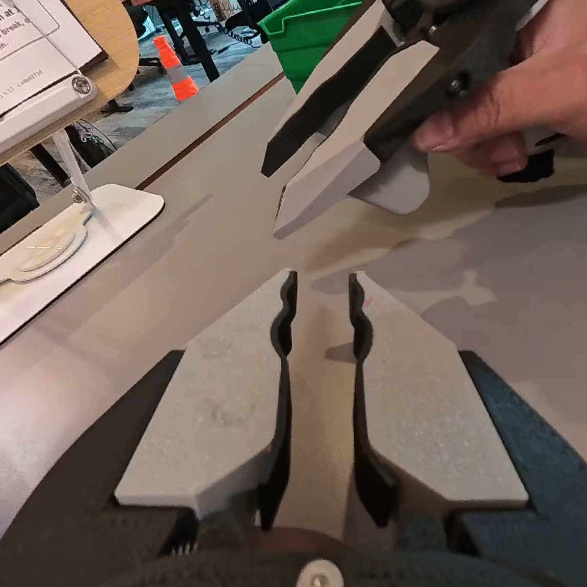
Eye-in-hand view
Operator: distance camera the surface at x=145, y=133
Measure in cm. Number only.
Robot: 63.4
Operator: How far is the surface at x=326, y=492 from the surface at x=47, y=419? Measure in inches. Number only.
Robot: 7.9
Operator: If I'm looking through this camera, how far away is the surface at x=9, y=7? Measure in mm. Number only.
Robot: 302
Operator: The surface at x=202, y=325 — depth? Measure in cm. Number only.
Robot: 27.6
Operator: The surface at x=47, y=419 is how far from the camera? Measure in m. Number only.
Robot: 0.268
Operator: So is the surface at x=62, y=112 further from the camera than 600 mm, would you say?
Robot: no
